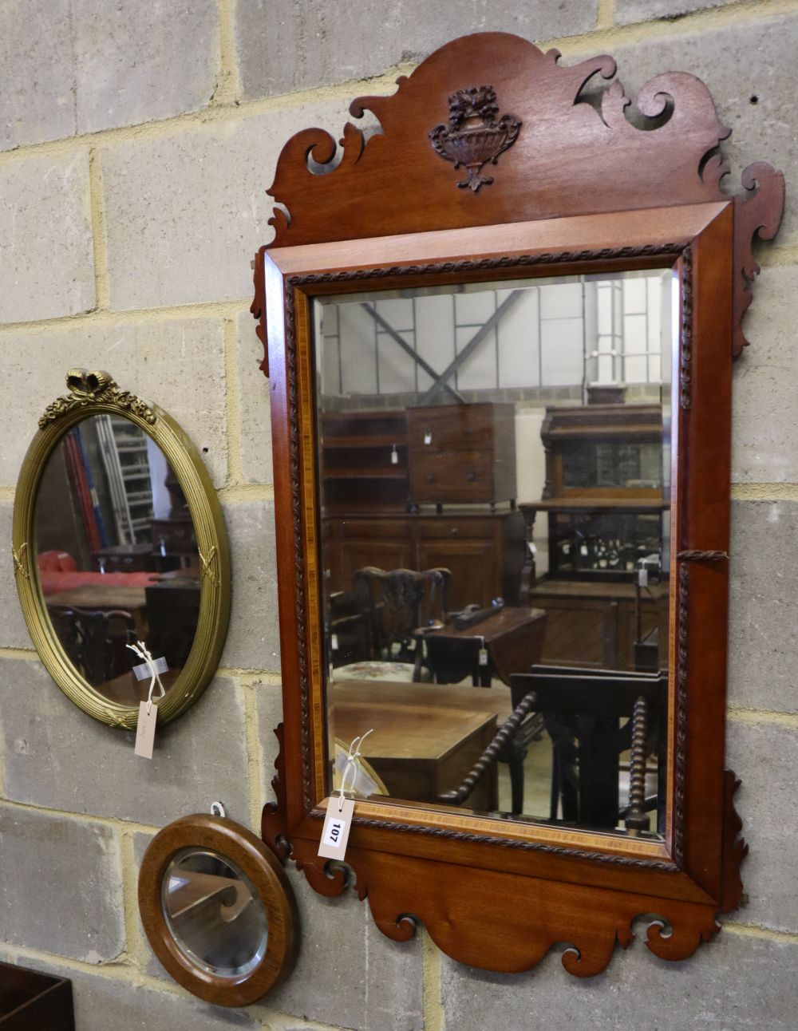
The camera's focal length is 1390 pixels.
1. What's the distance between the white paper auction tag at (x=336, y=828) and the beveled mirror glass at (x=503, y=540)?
roughly 0.4 m
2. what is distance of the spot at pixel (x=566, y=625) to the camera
roughly 1.6 m
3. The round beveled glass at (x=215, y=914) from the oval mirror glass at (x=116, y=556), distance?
roughly 0.5 m
